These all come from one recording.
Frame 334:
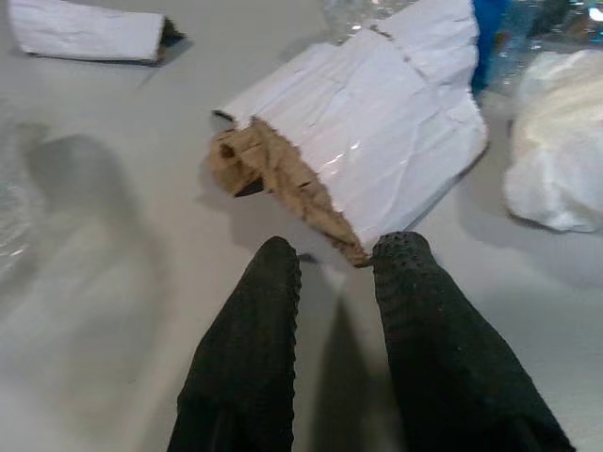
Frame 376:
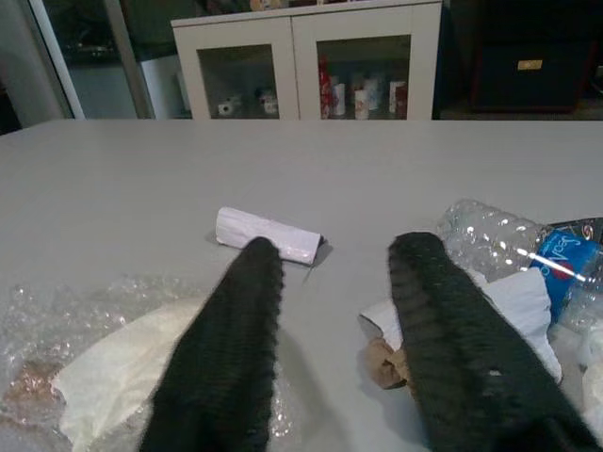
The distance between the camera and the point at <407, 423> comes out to 18.4 centimeters.
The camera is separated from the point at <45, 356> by 18.8 centimeters.
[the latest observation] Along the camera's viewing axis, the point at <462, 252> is 25.5 centimeters out.
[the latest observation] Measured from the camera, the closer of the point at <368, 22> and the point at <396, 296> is the point at <396, 296>.
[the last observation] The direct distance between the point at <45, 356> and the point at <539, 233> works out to 28.2 centimeters.
